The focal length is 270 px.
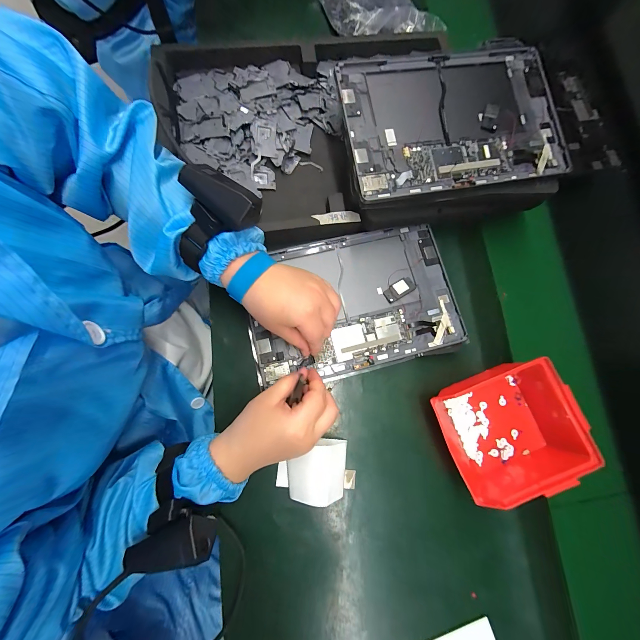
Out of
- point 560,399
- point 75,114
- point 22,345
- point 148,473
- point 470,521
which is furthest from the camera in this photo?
point 470,521

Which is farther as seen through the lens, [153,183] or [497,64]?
[497,64]

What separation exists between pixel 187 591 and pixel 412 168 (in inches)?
26.93

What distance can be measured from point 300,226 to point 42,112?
229 millimetres

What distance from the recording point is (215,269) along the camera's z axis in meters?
0.26

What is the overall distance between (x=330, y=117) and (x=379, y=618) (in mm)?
619

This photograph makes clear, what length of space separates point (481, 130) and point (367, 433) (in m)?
0.39

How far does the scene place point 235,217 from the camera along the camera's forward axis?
23.8 cm

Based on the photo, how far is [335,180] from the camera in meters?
0.37

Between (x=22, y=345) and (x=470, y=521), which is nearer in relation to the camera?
(x=22, y=345)

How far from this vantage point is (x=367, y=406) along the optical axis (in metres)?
0.34

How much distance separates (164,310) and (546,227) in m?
0.57

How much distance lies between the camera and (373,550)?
318 mm

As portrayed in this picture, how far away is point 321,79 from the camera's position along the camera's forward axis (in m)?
0.40

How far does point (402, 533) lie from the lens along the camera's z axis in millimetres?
325

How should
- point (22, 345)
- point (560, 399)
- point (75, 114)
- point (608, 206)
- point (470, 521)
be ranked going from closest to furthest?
point (22, 345)
point (75, 114)
point (560, 399)
point (470, 521)
point (608, 206)

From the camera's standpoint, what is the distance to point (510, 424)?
34.1 cm

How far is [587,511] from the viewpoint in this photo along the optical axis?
13.49 inches

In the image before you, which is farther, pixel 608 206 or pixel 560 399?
pixel 608 206

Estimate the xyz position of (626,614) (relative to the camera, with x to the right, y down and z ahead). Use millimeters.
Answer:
(373, 358, 332)

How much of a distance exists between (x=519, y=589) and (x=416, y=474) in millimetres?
158

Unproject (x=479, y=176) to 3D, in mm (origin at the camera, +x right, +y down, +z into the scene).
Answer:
(182, -163, 312)

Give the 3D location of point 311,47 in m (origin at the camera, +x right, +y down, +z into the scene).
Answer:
(-0.012, -0.375, 0.376)
